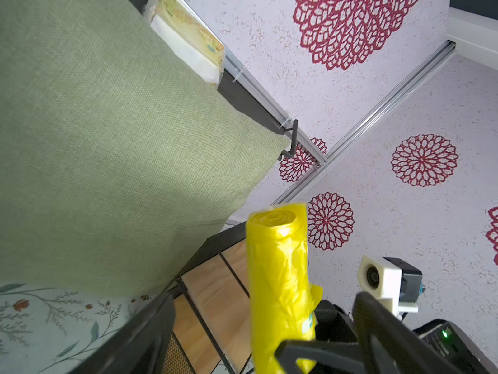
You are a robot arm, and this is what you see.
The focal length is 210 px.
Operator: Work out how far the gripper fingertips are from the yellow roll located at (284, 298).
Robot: 0.052 m.
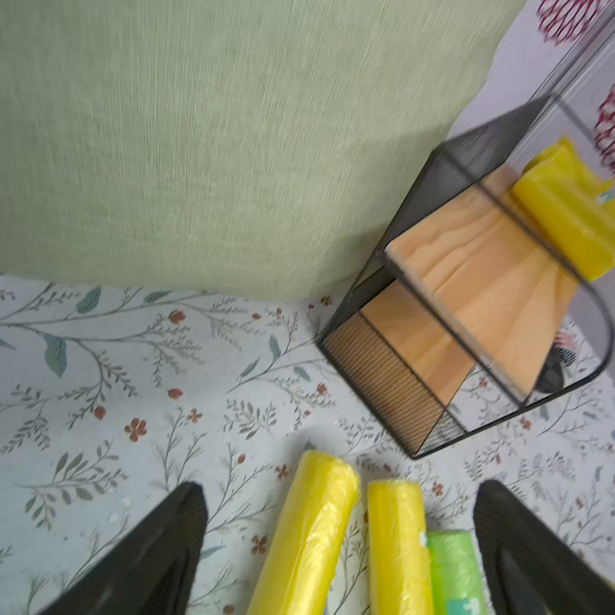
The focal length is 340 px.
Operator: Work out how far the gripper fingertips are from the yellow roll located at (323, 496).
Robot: 0.210 m.
